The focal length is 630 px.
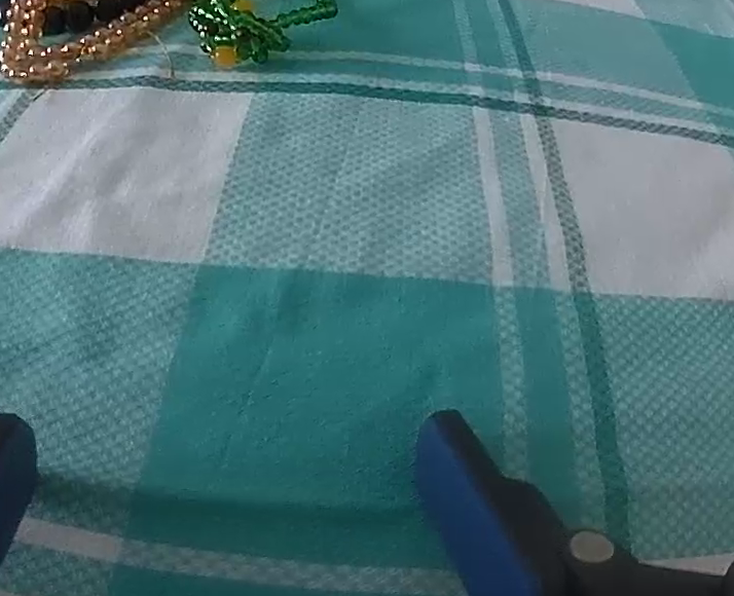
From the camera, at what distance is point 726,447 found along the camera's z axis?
133mm

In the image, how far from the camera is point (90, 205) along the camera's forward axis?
6.27 inches

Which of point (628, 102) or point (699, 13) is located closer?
point (628, 102)

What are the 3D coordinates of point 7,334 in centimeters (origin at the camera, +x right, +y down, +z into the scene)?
(-8.3, 1.0, 13.1)

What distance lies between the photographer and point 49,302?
0.138 m

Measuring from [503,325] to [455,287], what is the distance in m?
0.015

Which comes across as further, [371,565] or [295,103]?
[295,103]

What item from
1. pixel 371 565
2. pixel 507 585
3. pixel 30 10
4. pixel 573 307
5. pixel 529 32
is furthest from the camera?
pixel 529 32

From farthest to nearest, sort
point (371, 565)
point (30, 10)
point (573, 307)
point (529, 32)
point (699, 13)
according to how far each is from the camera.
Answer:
point (699, 13), point (529, 32), point (30, 10), point (573, 307), point (371, 565)

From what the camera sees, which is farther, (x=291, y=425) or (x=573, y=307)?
(x=573, y=307)

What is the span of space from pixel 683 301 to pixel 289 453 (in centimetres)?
11.4

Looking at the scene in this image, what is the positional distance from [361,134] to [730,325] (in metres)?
0.124

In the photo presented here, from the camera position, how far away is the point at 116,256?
150 mm

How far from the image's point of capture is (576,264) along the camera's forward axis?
0.164 metres

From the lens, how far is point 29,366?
0.127m

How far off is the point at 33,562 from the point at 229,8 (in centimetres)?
18.1

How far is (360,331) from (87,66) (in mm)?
148

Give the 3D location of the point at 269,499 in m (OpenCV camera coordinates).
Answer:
(-0.017, 0.039, 0.117)

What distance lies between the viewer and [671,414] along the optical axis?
13.8 cm

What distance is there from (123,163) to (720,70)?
26.0cm

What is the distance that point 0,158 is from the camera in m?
0.169

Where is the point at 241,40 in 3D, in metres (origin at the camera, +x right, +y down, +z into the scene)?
(-0.040, -0.087, 0.198)

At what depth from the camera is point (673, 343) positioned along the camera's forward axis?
0.151 m
